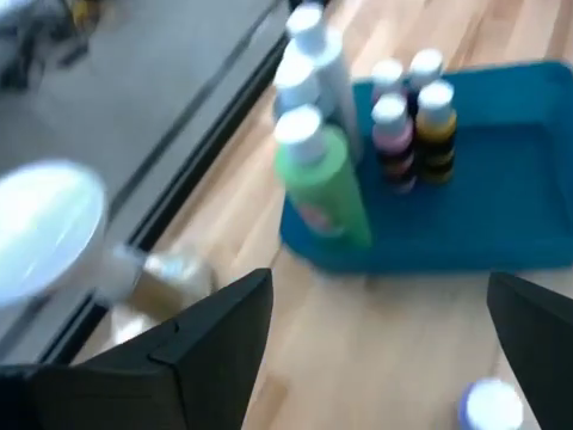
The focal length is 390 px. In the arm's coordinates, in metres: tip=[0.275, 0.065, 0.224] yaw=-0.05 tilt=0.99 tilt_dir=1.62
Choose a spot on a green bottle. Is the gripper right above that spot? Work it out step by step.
Green bottle: pixel (314, 167)
Where the gripper would land: (405, 417)
Gap right in the image ~ -0.041 m
Gap up in the image ~ 0.118 m
Image right, in the arm's axes = (cos(yaw), sin(yaw)) = (cos(-0.05), sin(-0.05)) = (0.999, -0.050)
Image up, in the arm's axes = (-sin(yaw), cos(yaw)) = (0.050, 0.999)
Move = gap right * image right + gap up * image up = -0.041 * (0.999, -0.050) + 0.118 * (0.050, 0.999) = (-0.035, 0.120) m
Target = tip + move = (0.275, 0.065) + (-0.035, 0.120) = (0.240, 0.185) m
Length of the move = sqrt((-0.035)**2 + 0.120**2) = 0.125 m
Lined up (within 0.02 m)? 0.125 >= 0.02, so no
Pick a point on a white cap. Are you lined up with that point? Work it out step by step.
White cap: pixel (299, 136)
Where the gripper would land: (405, 417)
Gap right in the image ~ -0.044 m
Gap up in the image ~ 0.120 m
Image right, in the arm's axes = (cos(yaw), sin(yaw)) = (cos(-0.05), sin(-0.05)) = (0.999, -0.050)
Image up, in the arm's axes = (-sin(yaw), cos(yaw)) = (0.050, 0.999)
Move = gap right * image right + gap up * image up = -0.044 * (0.999, -0.050) + 0.120 * (0.050, 0.999) = (-0.038, 0.122) m
Target = tip + move = (0.275, 0.065) + (-0.038, 0.122) = (0.237, 0.187) m
Length of the move = sqrt((-0.038)**2 + 0.122**2) = 0.128 m
Lined up (within 0.02 m)? 0.128 >= 0.02, so no
